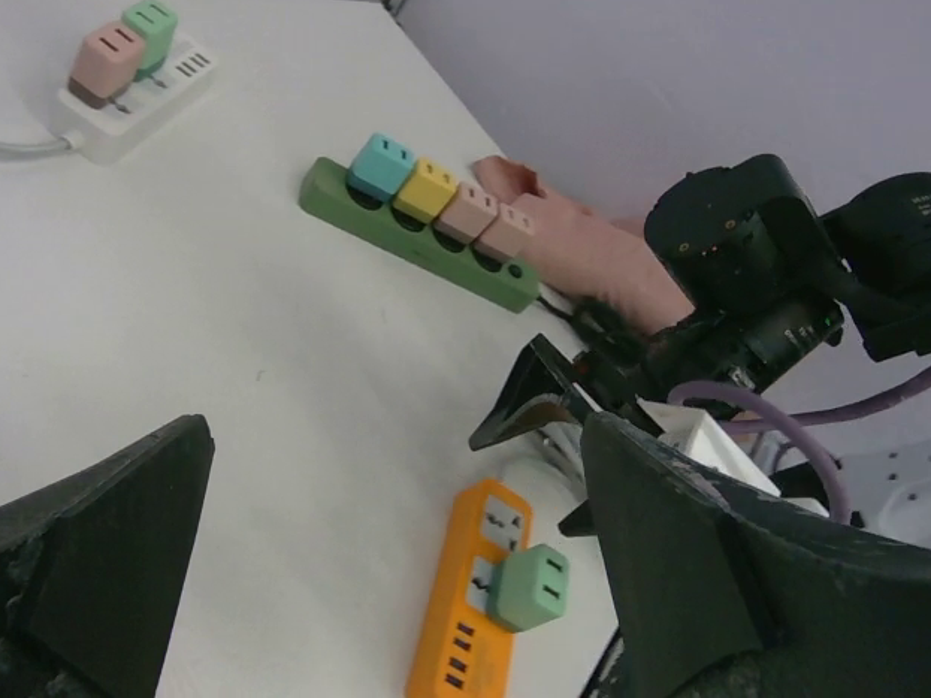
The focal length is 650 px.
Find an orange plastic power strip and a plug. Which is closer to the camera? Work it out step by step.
Orange plastic power strip: pixel (461, 667), depth ≈ 37.1 cm
Plug: pixel (114, 48), depth ≈ 41.5 cm
Comparison: 37.1 < 41.5
Closer: orange plastic power strip
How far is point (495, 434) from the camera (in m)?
0.405
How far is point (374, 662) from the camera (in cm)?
37.6
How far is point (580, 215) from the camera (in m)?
0.714
